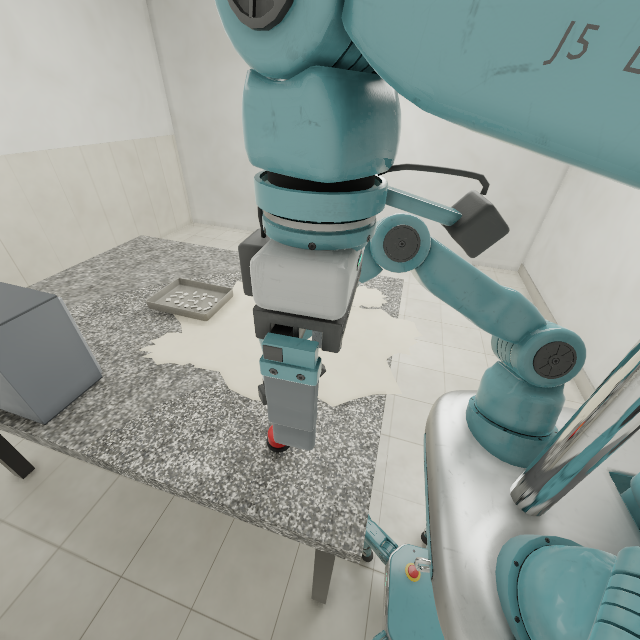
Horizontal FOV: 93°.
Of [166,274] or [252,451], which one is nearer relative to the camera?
[252,451]

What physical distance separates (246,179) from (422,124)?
2.027 meters

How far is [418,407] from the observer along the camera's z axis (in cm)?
179.1

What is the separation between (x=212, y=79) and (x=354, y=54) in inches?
158.67

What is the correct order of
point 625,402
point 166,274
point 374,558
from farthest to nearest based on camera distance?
1. point 166,274
2. point 374,558
3. point 625,402

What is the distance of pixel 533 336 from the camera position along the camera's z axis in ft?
1.620

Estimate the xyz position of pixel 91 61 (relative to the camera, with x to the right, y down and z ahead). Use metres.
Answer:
(-1.955, -2.212, 2.568)

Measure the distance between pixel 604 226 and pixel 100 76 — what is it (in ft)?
13.864

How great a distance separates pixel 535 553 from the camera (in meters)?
0.382

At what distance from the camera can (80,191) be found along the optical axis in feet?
8.836

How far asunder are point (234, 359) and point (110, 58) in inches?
134.66

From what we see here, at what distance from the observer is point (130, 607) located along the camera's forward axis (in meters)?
1.052

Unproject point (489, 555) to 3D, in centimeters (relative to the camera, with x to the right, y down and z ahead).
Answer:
(24.1, 33.5, 42.7)

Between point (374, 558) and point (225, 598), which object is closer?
point (225, 598)

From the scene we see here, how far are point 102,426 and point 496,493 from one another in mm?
918

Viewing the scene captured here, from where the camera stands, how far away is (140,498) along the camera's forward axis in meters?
1.334

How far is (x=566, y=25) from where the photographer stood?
2.51 inches

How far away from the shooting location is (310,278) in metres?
0.139

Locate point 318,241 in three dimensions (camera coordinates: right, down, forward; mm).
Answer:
(-1, -38, 145)

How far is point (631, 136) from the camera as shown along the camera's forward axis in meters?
0.065

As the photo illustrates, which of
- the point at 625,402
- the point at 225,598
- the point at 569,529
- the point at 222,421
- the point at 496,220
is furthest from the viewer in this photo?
the point at 225,598

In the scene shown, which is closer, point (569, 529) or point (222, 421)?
point (569, 529)

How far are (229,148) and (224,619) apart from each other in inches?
155.80
